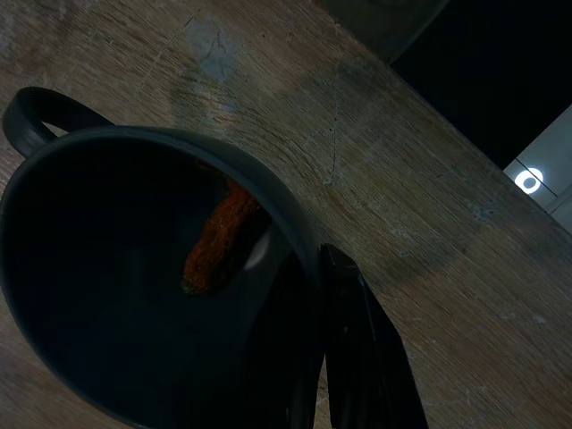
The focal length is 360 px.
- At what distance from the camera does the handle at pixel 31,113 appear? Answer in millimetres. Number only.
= 97
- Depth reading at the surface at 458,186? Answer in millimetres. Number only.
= 159
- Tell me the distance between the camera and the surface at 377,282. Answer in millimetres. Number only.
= 171
